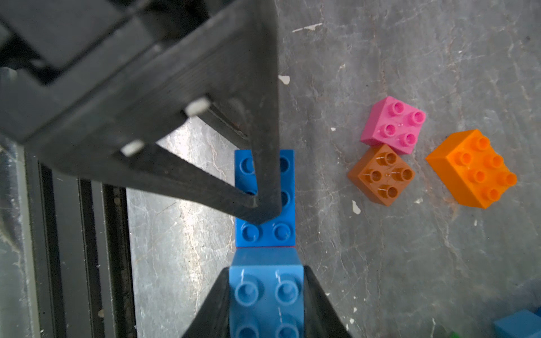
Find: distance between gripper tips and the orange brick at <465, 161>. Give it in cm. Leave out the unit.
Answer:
16.4
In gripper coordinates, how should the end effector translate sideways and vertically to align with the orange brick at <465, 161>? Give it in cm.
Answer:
right: 14.7 and up: 3.0
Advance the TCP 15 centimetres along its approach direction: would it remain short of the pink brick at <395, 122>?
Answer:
No.
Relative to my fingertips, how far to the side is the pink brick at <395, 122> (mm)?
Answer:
right: 95
